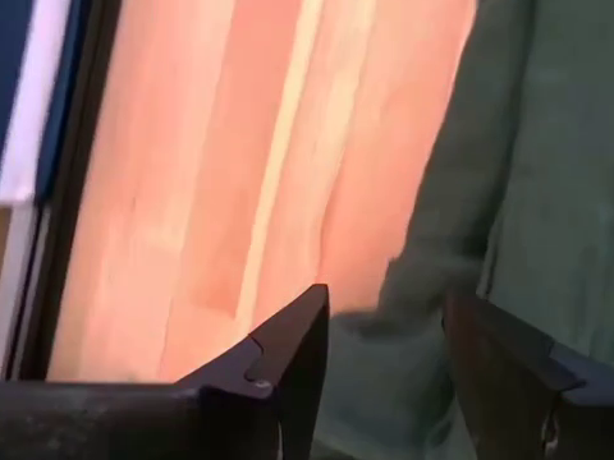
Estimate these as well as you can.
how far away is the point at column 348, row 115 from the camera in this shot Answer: roughly 8.7 in
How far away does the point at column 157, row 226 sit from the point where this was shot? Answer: roughly 10.6 in
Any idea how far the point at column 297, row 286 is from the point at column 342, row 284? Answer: roughly 1.0 in
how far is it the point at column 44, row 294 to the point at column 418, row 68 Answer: roughly 11.1 in
